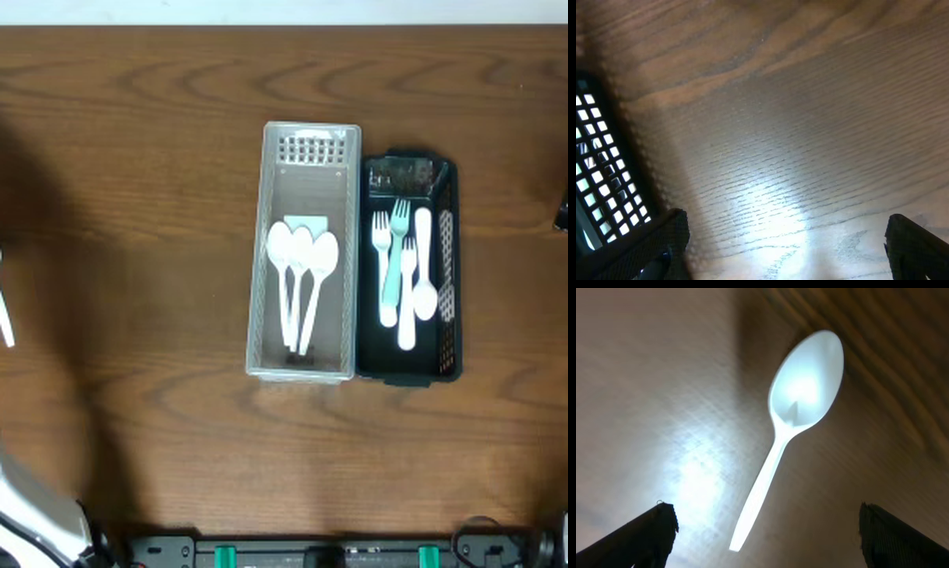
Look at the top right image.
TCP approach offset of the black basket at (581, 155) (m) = 0.093
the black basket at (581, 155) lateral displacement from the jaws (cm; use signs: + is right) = -15.4
